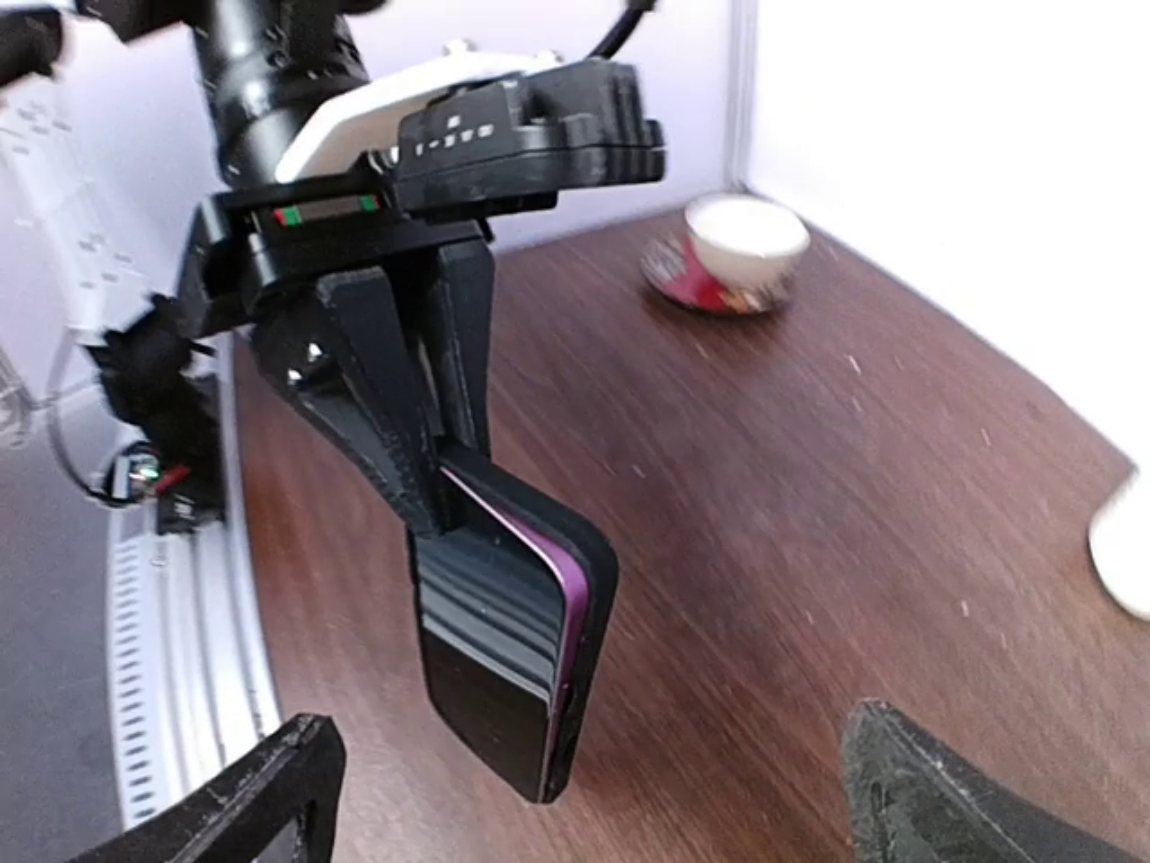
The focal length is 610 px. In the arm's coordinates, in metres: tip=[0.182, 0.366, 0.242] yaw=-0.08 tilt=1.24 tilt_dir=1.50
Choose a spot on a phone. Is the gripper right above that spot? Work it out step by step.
Phone: at (516, 585)
Going straight down, the gripper lands: below the image
Error right in the image ≈ -0.022 m
Error up in the image ≈ 0.055 m
Image right, in the arm's axes = (cos(yaw), sin(yaw)) = (cos(-0.08), sin(-0.08)) = (0.997, -0.080)
Image up, in the arm's axes = (-sin(yaw), cos(yaw)) = (0.080, 0.997)
Move = error right × image right + error up × image up = -0.022 × (0.997, -0.080) + 0.055 × (0.080, 0.997) = (-0.018, 0.057) m
Goal = tip + move = (0.182, 0.366) + (-0.018, 0.057) = (0.164, 0.423) m
Length of the move = √((-0.018)² + 0.057²) = 0.060 m
Lined up (within 0.02 m)? 0.060 ≥ 0.02, so no
